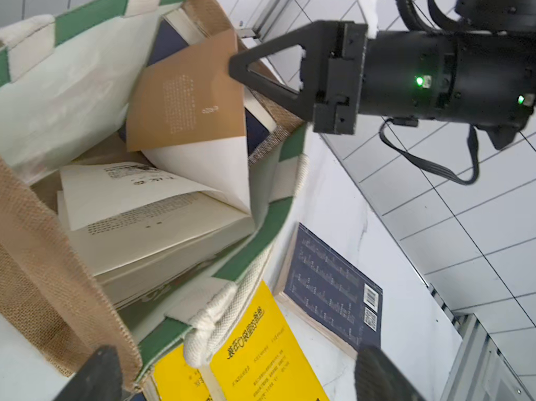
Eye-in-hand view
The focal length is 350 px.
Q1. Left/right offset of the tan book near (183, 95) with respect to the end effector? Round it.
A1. Something like 4 centimetres left.

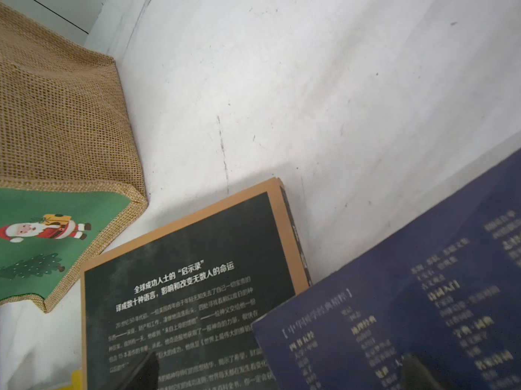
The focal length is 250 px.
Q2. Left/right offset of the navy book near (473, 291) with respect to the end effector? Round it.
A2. Something like 6 centimetres right.

